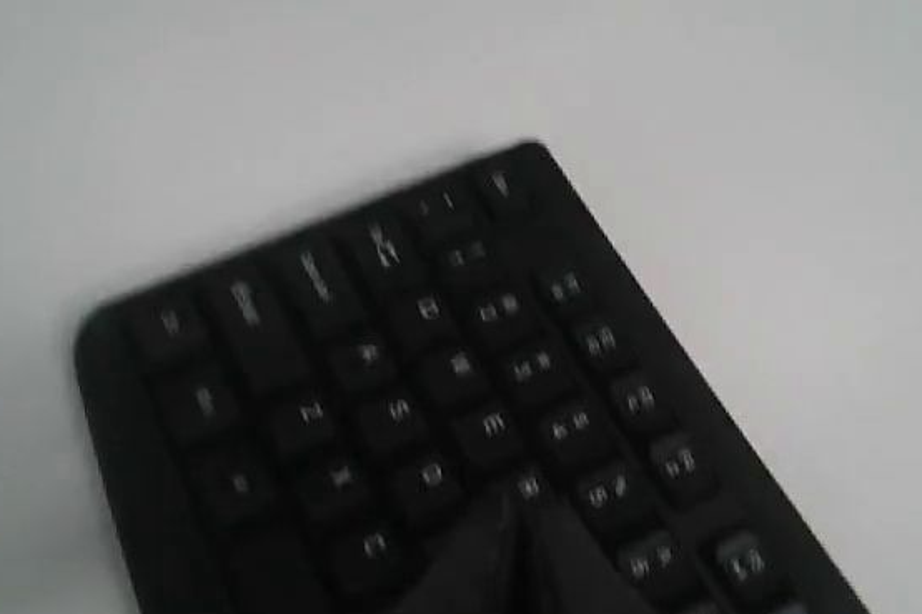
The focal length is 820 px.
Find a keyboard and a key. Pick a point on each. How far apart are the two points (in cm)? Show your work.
Keyboard: at (303, 403), depth ≈ 20.1 cm
Key: at (263, 345), depth ≈ 20.7 cm
Difference in the image plane ≈ 1.8 cm
Depth difference = 20.7 − 20.1 = 0.6 cm
Straight-line distance = √(difference in the image plane² + depth difference²) = √(1.8² + 0.6²) = 1.9 cm
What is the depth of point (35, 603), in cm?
19.5
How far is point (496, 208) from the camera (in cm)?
22.7
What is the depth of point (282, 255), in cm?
21.9
